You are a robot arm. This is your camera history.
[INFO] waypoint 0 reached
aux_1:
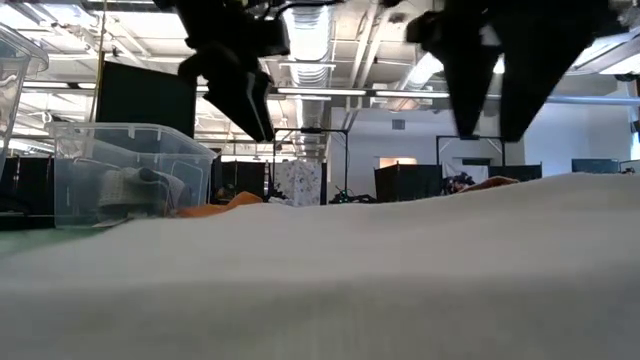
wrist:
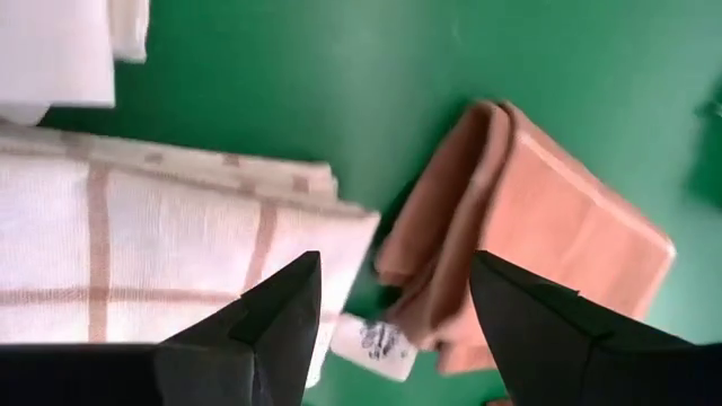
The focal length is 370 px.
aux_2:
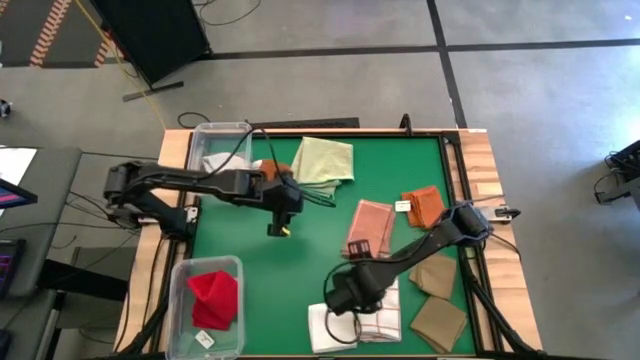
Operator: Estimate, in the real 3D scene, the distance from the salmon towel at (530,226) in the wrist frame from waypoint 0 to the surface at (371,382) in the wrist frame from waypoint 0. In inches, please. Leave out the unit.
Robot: 5.8
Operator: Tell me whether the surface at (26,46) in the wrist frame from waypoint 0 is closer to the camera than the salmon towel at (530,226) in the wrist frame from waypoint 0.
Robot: yes
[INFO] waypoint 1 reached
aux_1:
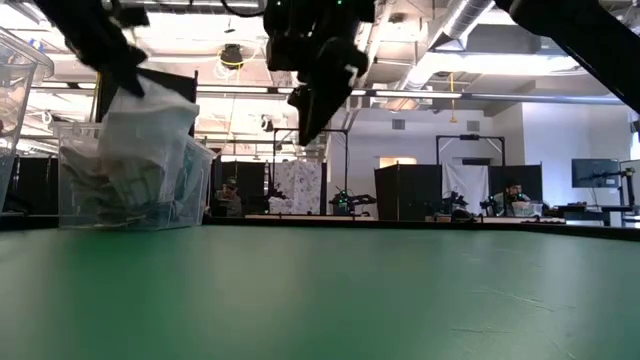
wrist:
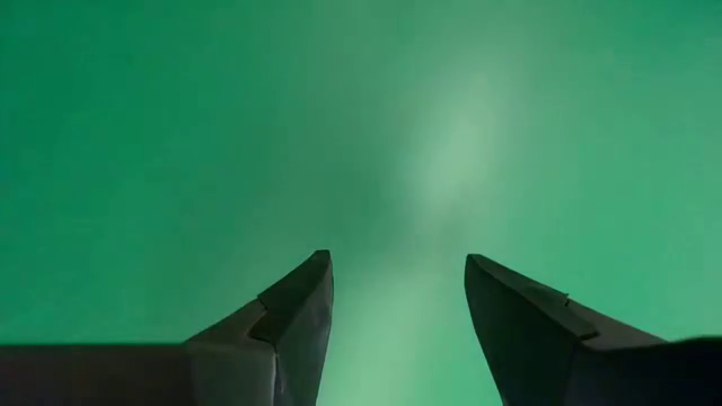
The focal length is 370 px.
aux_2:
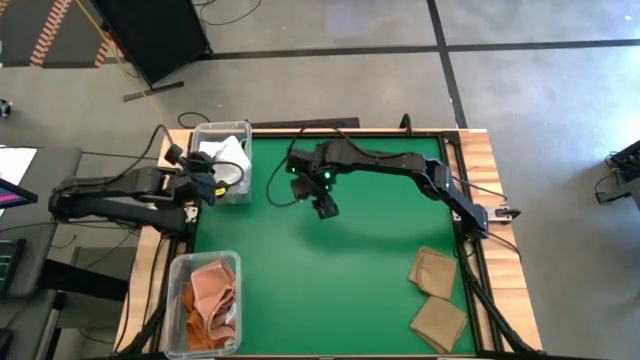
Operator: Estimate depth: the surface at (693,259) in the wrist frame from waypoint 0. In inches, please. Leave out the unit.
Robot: 12.8
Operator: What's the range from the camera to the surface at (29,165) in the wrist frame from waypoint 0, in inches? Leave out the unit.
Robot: 4.3
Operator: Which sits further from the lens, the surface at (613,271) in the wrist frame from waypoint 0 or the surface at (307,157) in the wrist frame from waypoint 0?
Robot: surface at (613,271) in the wrist frame from waypoint 0
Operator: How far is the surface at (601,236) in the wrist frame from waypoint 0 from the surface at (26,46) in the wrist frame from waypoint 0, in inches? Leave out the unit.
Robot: 10.9
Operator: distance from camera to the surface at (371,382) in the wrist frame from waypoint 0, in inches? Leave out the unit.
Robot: 9.6
